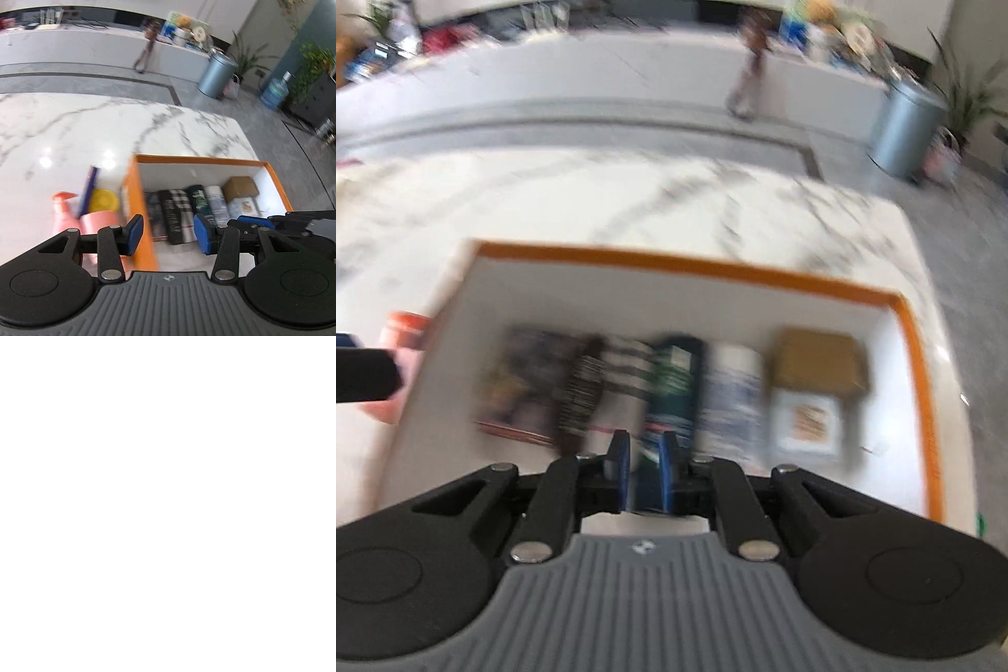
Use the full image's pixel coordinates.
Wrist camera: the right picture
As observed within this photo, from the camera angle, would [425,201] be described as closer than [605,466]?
No

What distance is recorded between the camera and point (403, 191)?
445mm

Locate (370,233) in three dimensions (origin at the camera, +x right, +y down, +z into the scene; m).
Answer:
(-0.415, -0.149, 0.398)

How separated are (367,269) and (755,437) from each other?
1.538 ft

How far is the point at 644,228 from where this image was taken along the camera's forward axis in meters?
0.378

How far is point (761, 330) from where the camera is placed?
26.1 centimetres

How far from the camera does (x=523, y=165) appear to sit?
452mm

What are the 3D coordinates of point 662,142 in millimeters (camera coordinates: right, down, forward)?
(-26, -681, 1230)

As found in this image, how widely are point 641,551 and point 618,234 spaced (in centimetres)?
34.9

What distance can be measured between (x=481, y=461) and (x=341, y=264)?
0.387 m

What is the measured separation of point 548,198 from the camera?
406 mm

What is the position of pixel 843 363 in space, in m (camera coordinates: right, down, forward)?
(0.114, 0.018, 0.238)

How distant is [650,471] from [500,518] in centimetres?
16.9

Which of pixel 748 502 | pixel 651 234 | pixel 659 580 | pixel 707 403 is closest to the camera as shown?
pixel 659 580

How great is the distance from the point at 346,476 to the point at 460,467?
0.469ft

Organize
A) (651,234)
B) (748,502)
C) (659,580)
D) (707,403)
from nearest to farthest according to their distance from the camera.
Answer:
1. (659,580)
2. (748,502)
3. (707,403)
4. (651,234)

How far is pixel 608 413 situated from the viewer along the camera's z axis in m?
0.256

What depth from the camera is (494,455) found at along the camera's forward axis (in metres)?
0.242

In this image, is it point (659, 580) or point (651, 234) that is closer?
point (659, 580)

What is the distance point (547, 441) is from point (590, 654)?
0.224 m

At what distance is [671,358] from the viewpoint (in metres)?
0.271

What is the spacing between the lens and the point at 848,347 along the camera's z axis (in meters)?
0.245

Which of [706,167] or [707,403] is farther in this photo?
[706,167]
